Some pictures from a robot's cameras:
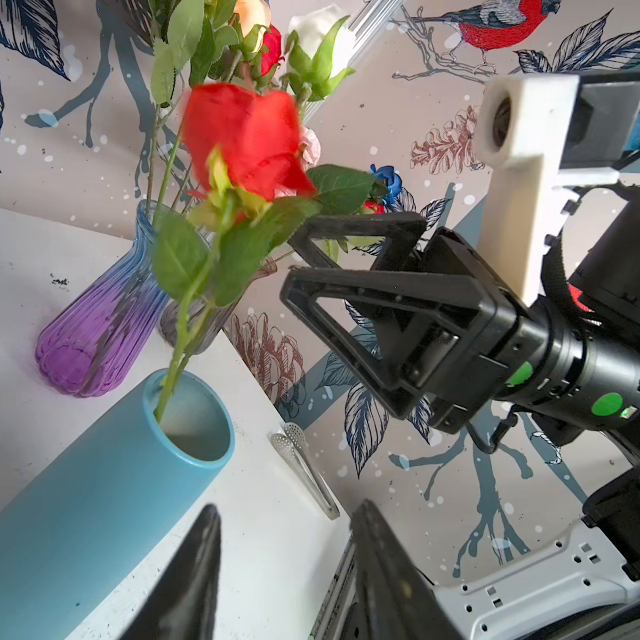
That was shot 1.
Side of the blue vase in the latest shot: left.
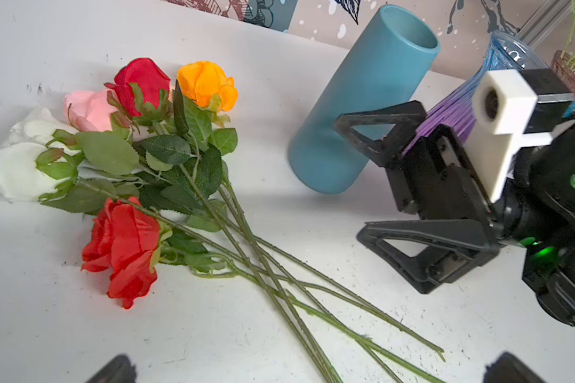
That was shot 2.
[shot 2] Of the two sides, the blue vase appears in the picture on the right.
